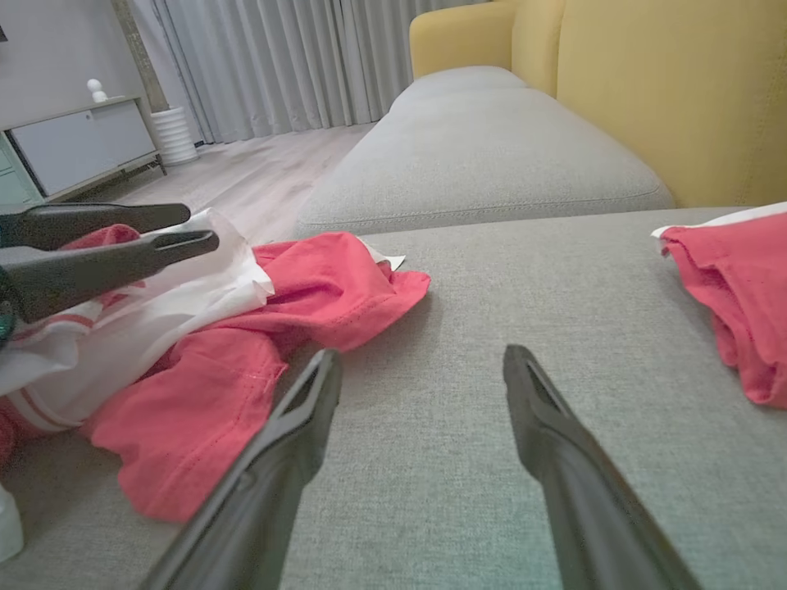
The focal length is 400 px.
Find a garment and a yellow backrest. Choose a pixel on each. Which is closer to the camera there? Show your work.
Garment: at (319, 286), depth ≈ 23.5 cm
Yellow backrest: at (752, 98), depth ≈ 43.1 cm
Depths: 23.5 < 43.1
Closer: garment
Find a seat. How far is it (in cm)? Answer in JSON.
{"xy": [592, 301], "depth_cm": 24.8}
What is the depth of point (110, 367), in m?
0.18
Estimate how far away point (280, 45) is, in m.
3.17
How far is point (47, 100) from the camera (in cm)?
224.0
